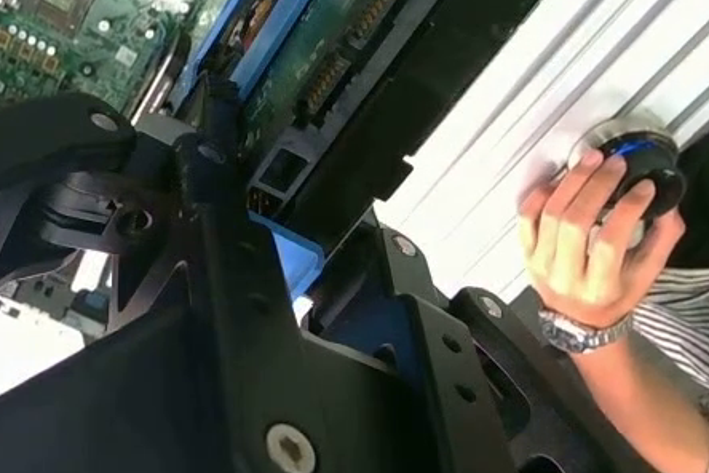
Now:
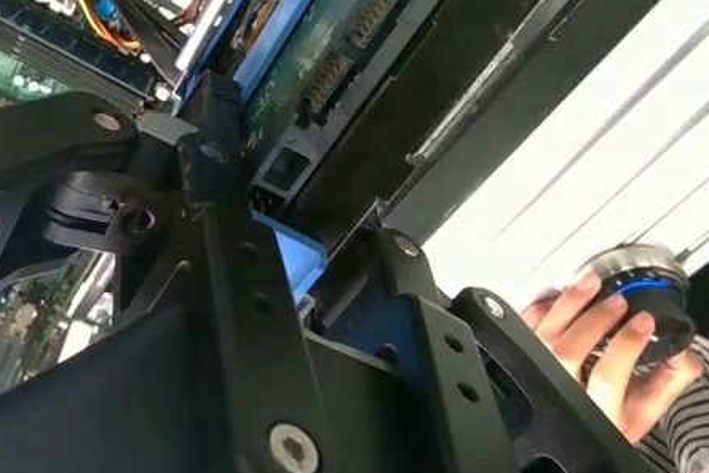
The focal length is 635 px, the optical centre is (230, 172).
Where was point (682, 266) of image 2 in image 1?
[672, 135]
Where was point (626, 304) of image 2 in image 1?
[625, 164]
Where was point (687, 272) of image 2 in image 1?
[677, 141]
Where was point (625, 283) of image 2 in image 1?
[619, 148]
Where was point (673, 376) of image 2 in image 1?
[665, 233]
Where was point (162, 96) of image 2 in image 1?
out of view
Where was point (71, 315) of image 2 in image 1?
hidden
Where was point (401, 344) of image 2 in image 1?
on the gripper
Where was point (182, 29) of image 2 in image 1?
out of view
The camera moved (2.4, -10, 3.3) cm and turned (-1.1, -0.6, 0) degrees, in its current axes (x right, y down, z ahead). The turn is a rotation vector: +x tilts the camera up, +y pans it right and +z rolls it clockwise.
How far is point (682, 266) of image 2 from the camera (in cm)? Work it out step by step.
In image 1: (672, 135)
Lens distortion: small
Without the rotation = (672, 135) rotated by (1.1, 0.6, 0) degrees = (683, 122)
Shift in y = 122 - 266 = -144 px
Pixels from centre = 122 - 172 = -50 px
Depth = (focal length * move down - pixels from centre * move ahead) / shift = (635 * (-10) - (-50) * 3.3) / (-144) = (-6350 - (-165)) / (-144) = -6185 / (-144) = 43.0 cm
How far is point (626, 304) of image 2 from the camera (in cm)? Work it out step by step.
In image 1: (625, 164)
Lens distortion: small
Without the rotation = (625, 164) rotated by (1.1, 0.6, 0) degrees = (634, 152)
Shift in y = 152 - 304 = -152 px
Pixels from centre = 152 - 172 = -20 px
Depth = (focal length * move down - pixels from centre * move ahead) / shift = (635 * (-10) - (-20) * 3.3) / (-152) = (-6350 - (-66)) / (-152) = -6284 / (-152) = 41.3 cm
